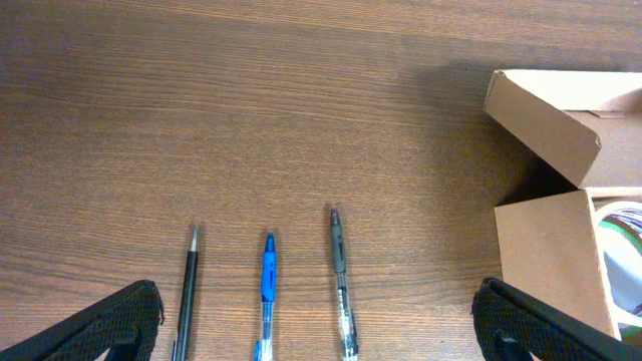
The range from the camera to the pale tape roll is 27.1cm.
Along the gripper's pointing direction, the black pen seen at [182, 342] lies ahead of the fingertips by 10.7cm.
To face the black pen seen at [182, 342] head-on, the hand should translate 11.3cm to the left and 16.1cm down.
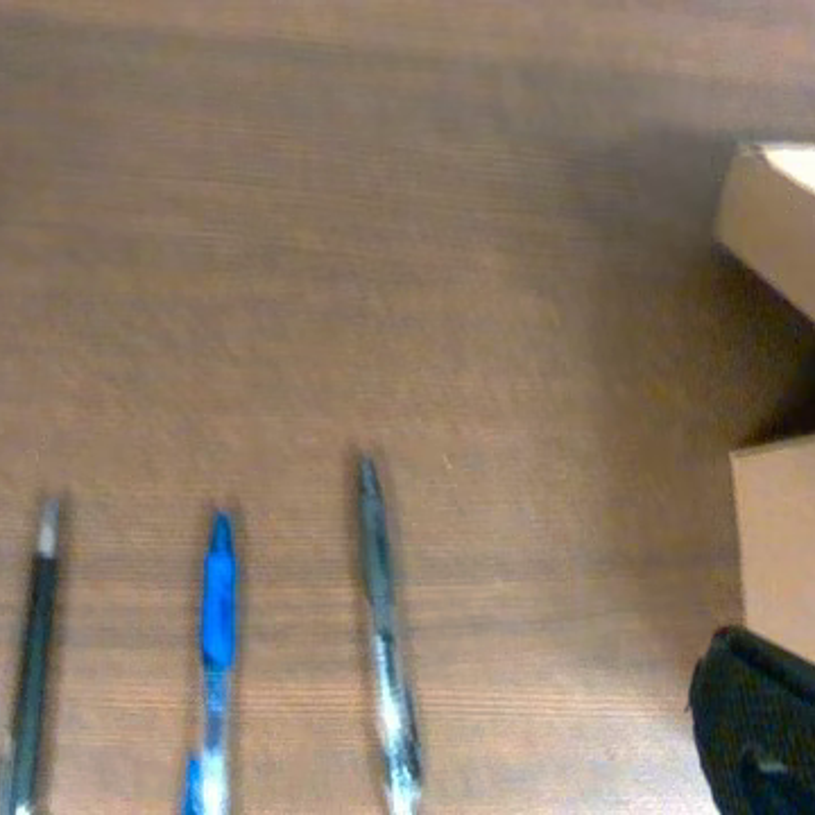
The range from the camera to the blue pen seen at [216, 635] is 27.1cm.
Along the gripper's pointing direction, the grey pen seen at [397, 698] lies ahead of the fingertips by 13.2cm.
To face the grey pen seen at [397, 698] head-on, the hand should translate 1.8cm to the right and 15.0cm down.
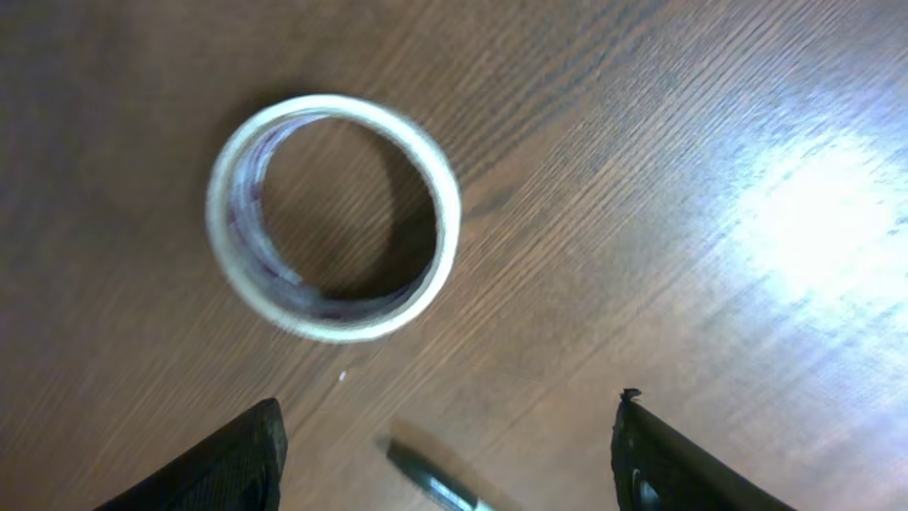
The range from the camera to the slim dark pen is 22.5cm.
Along the gripper's pointing direction, the pale tape roll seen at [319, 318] lies ahead of the fingertips by 8.2cm.
To face the slim dark pen head-on, the hand should translate 0.5cm to the left and 12.5cm down.
